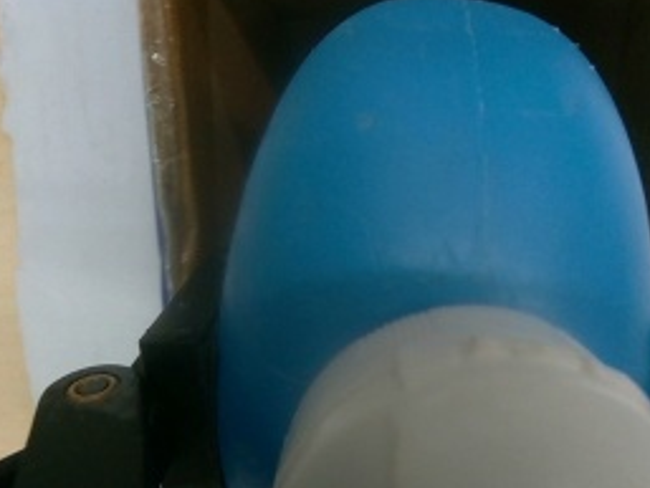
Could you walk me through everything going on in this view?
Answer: A smooth blue plastic bottle with a whitish cap fills most of the view, seen very close up with the cap nearest the camera. At the lower left is a black part with a round metal fastener, probably belonging to the gripper. Behind it are a pale strip, a brown shiny edge and a dark area.
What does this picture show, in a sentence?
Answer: It shows a close-up of a blue plastic bottle with an off-white cap, next to a black mechanical part.
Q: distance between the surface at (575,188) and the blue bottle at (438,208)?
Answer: 1.9 centimeters.
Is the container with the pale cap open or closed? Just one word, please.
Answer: Closed
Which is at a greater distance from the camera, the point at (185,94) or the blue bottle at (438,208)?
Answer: The point at (185,94).
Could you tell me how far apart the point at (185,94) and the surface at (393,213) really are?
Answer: 5.4 centimeters.
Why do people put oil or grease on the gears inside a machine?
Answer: Lubricant reduces friction and wear so the gears turn smoothly and last longer.
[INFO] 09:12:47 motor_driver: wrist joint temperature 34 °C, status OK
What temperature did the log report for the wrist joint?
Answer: 34 °C
